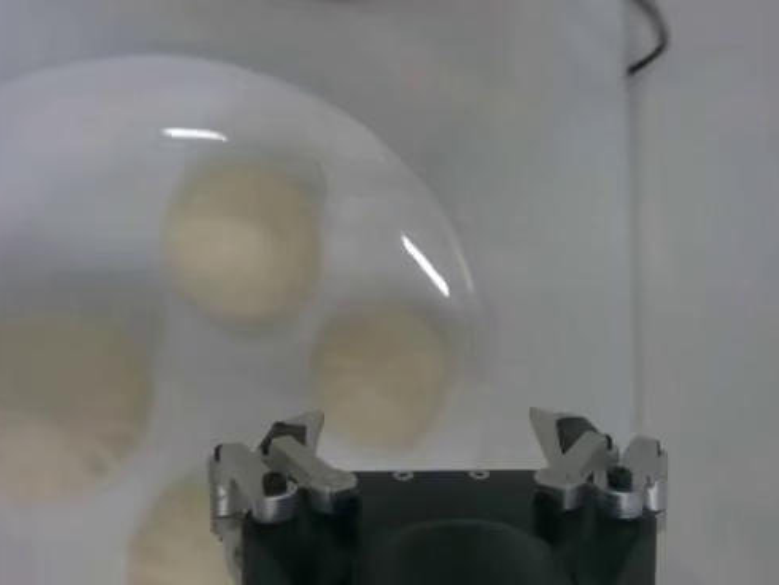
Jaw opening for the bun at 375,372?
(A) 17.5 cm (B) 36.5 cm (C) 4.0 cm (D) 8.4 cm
(D)
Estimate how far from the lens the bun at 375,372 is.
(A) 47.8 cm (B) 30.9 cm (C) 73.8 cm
(B)
